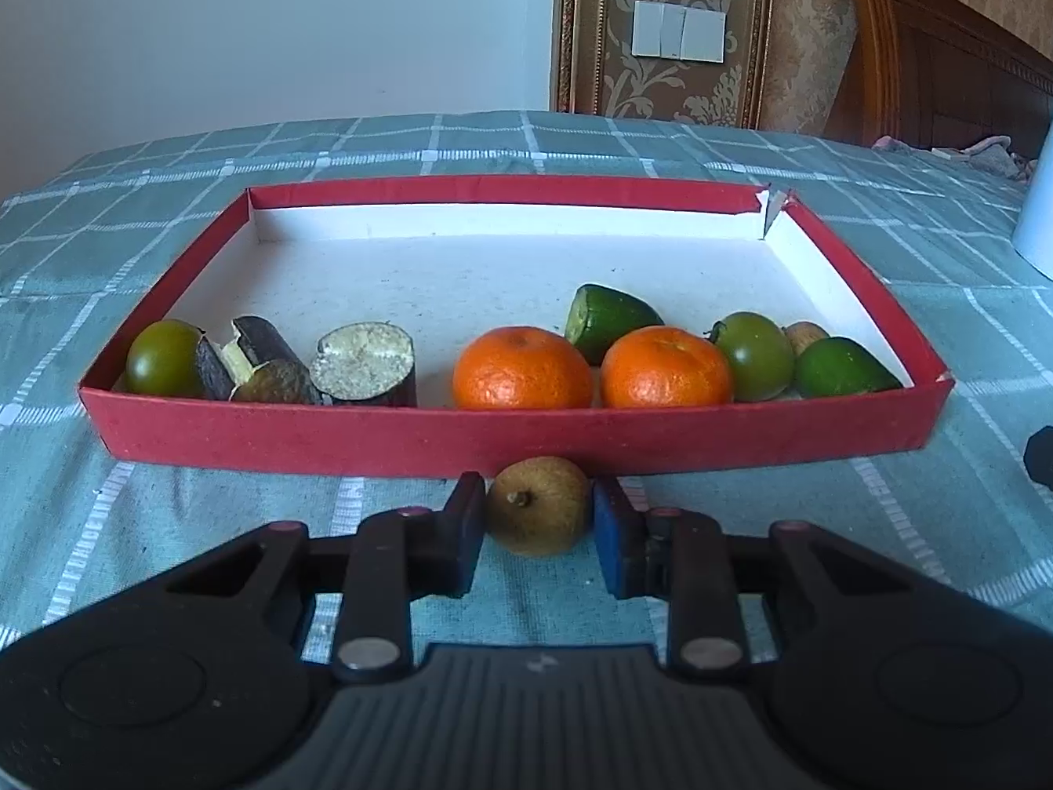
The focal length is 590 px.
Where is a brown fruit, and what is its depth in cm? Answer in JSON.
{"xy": [539, 504], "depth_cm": 14.4}
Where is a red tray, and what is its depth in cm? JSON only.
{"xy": [511, 436], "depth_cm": 16.4}
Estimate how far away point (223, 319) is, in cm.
24.5
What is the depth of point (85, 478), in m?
0.161
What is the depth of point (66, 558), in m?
0.132
